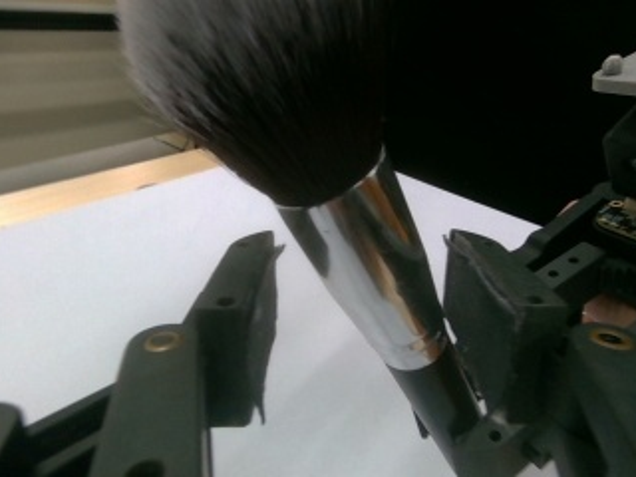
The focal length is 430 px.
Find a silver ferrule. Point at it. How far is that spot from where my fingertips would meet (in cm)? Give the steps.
Where the fingertips would meet: at (357, 266), depth ≈ 11.4 cm
Silver ferrule: at (356, 235), depth ≈ 7.1 cm
Forward = object depth - fingertip depth = 7.1 - 11.4 = -4.3 cm
Right of the fingertips ≈ -0.4 cm
Down from the fingertips ≈ -0.8 cm
Total distance = √(forward² + right² + down²) = √((-4.3)² + (-0.4)² + (-0.8)²) = 4.4 cm
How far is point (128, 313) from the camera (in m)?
0.287
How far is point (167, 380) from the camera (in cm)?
5.7
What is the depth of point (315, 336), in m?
0.291
